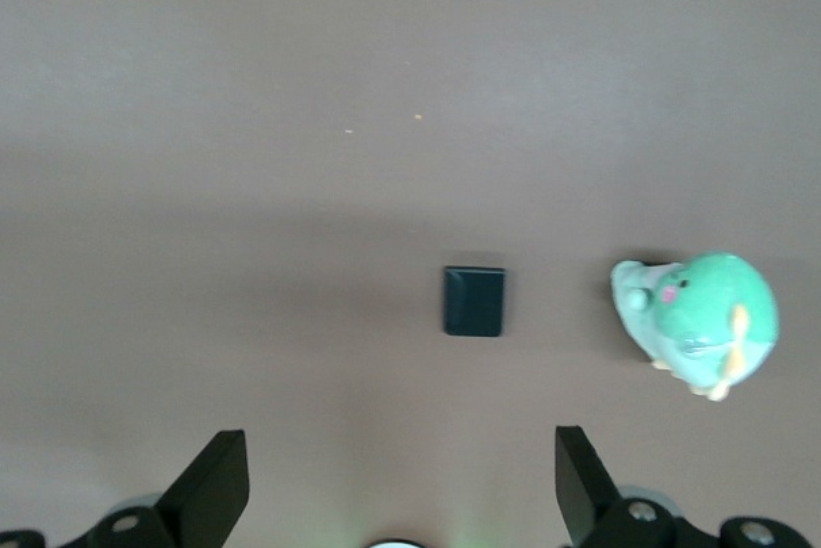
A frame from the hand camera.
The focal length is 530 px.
Q: how far are the fingertips from the toy at (x=701, y=315) (centimetres)? Just the number. 37.4
